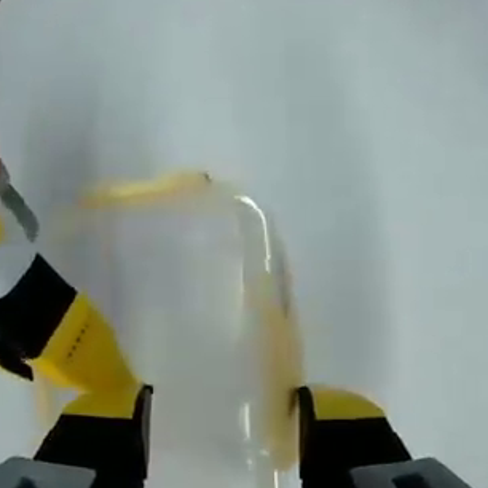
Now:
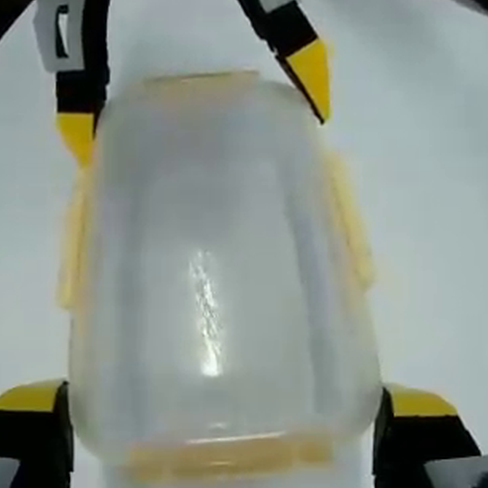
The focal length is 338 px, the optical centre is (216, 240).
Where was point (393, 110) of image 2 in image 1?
[391, 30]
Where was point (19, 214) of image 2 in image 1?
[33, 176]
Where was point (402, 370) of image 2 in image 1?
[376, 311]
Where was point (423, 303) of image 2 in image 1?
[406, 242]
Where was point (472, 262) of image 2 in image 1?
[471, 199]
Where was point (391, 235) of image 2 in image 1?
[376, 168]
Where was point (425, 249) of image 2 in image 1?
[414, 184]
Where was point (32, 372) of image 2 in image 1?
hidden
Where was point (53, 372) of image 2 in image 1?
hidden
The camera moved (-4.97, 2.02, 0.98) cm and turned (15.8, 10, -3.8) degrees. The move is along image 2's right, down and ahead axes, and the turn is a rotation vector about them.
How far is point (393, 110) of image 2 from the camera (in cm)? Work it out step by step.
In image 1: (391, 30)
Lens distortion: too large to triangulate
Estimated depth ≈ 25.9 cm
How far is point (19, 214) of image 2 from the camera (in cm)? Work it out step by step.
In image 1: (33, 176)
Lens distortion: too large to triangulate
Estimated depth ≈ 21.6 cm
